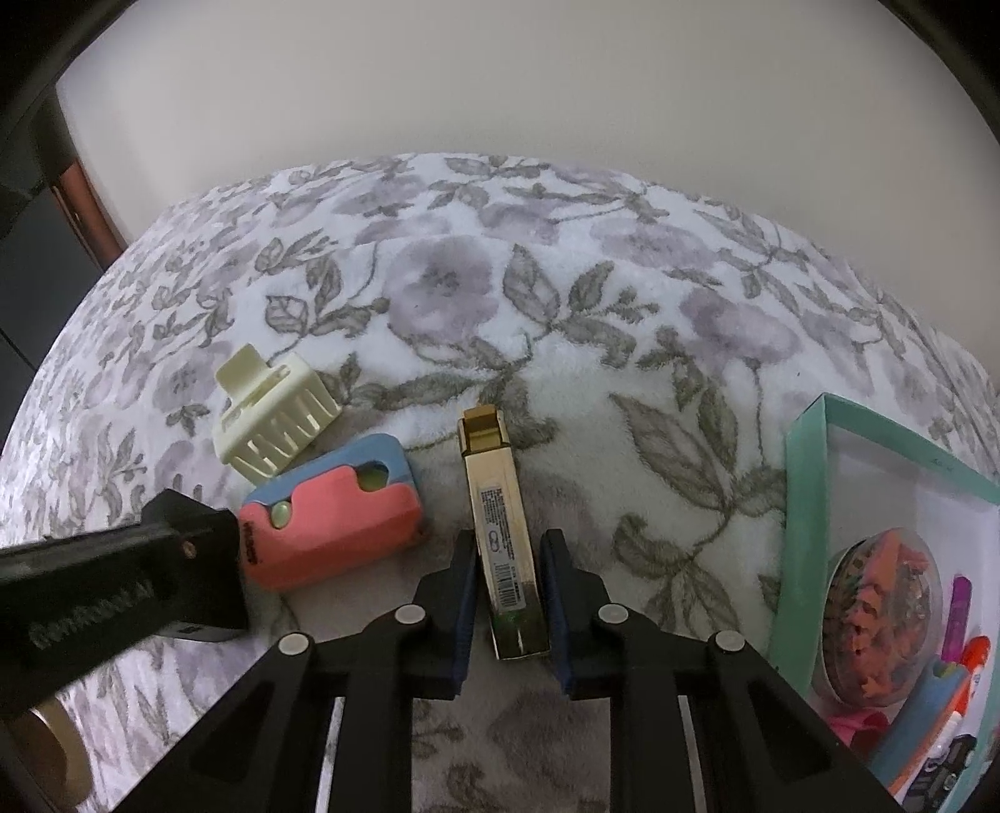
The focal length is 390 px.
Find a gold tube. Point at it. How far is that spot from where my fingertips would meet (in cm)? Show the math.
Where the fingertips would meet: at (510, 546), depth: about 12.9 cm
Gold tube: at (519, 628), depth: about 9.7 cm
Forward = object depth - fingertip depth = 9.7 - 12.9 = -3.2 cm
Right of the fingertips: about 0.2 cm
Down from the fingertips: about 1.5 cm
Total distance = sqrt(forward^2 + right^2 + down^2) = sqrt((-3.2)^2 + 0.2^2 + 1.5^2) = 3.5 cm
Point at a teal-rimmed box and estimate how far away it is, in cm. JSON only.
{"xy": [797, 628], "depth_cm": 8.6}
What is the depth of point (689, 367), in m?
0.154
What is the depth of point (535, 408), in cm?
14.8
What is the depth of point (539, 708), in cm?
9.9
